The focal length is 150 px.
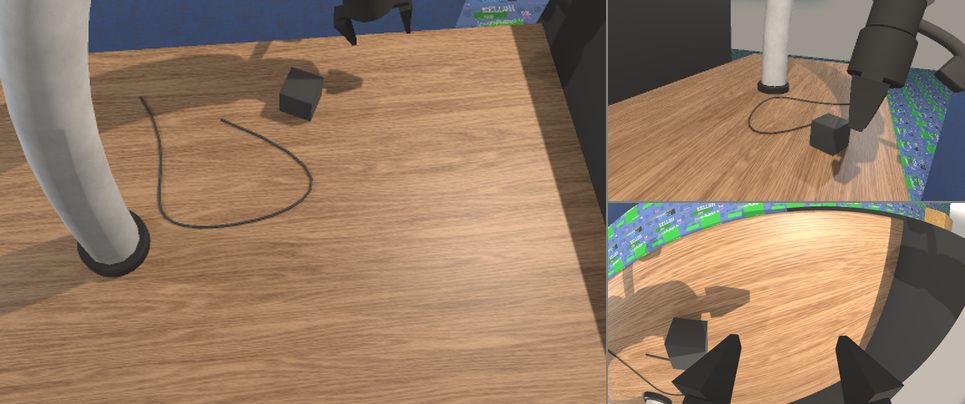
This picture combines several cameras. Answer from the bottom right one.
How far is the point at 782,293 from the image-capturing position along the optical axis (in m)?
0.185

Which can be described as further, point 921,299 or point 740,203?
point 740,203

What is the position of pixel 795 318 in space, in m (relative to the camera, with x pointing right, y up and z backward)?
(0.013, -0.022, -0.218)

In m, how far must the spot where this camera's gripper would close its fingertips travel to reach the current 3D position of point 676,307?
0.145

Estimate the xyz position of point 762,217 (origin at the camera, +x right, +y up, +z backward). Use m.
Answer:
(-0.024, 0.085, -0.126)

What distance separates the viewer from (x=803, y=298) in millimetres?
202

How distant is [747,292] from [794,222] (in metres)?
0.096

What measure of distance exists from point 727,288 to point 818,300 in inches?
5.13

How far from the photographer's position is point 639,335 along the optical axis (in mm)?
135

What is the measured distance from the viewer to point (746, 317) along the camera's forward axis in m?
0.187

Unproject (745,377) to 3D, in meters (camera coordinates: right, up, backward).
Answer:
(-0.085, -0.153, -0.267)

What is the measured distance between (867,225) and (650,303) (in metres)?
0.310

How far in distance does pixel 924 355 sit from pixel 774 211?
2.841 feet

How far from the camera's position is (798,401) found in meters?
0.582

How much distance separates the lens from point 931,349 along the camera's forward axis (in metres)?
0.181

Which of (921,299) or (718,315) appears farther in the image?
(921,299)

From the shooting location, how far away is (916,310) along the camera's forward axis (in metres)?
0.215

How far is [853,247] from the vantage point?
182 millimetres

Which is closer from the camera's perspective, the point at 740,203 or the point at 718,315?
the point at 718,315

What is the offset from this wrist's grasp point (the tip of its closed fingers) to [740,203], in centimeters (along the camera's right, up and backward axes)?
(-23.9, 54.4, -50.2)

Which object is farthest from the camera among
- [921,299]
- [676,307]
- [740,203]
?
[740,203]

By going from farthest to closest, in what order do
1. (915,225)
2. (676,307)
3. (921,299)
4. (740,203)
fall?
(740,203) → (921,299) → (915,225) → (676,307)

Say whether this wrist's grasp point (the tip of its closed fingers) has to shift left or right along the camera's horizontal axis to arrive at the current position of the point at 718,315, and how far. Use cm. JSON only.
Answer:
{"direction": "left", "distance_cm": 8.8}

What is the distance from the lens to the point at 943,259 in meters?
0.131

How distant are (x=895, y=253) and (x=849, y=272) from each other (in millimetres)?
134

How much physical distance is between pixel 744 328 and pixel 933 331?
35.0cm
